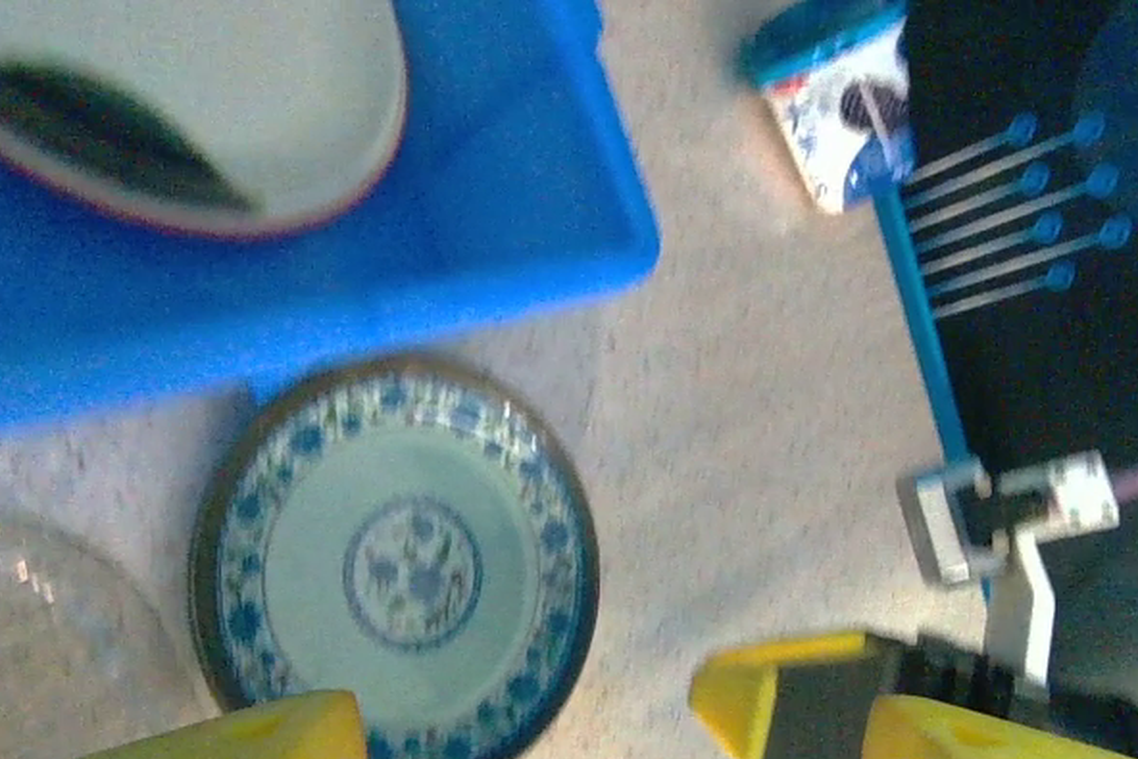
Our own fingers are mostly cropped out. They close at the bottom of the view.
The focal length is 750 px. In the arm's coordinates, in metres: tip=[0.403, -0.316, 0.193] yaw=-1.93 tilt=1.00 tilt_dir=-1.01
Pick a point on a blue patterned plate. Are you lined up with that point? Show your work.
Blue patterned plate: at (395, 548)
Spot straight below the gripper: (222, 689)
Error right in the picture ≈ 0.054 m
Error up in the picture ≈ 0.046 m
Picture right, in the arm's axes = (cos(yaw), sin(yaw)) = (cos(-1.93), sin(-1.93)) = (-0.352, -0.936)
Picture up, in the arm's axes = (-sin(yaw), cos(yaw)) = (0.936, -0.352)
Move = error right × picture right + error up × picture up = 0.054 × (-0.352, -0.936) + 0.046 × (0.936, -0.352) = (0.024, -0.067) m
Goal = tip + move = (0.403, -0.316) + (0.024, -0.067) = (0.427, -0.383) m
Distance to move = √(0.024² + (-0.067)²) = 0.071 m
Lined up (within 0.02 m)? 0.071 ≥ 0.02, so no
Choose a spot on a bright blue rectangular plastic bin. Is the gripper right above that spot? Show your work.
Bright blue rectangular plastic bin: at (510, 206)
Spot straight below the gripper: (222, 689)
Error right in the picture ≈ 0.061 m
Error up in the picture ≈ 0.161 m
Picture right, in the arm's axes = (cos(yaw), sin(yaw)) = (cos(-1.93), sin(-1.93)) = (-0.352, -0.936)
Picture up, in the arm's axes = (-sin(yaw), cos(yaw)) = (0.936, -0.352)
Move = error right × picture right + error up × picture up = 0.061 × (-0.352, -0.936) + 0.161 × (0.936, -0.352) = (0.129, -0.114) m
Goal = tip + move = (0.403, -0.316) + (0.129, -0.114) = (0.532, -0.430) m
Distance to move = √(0.129² + (-0.114)²) = 0.172 m
Lined up (within 0.02 m)? 0.172 ≥ 0.02, so no
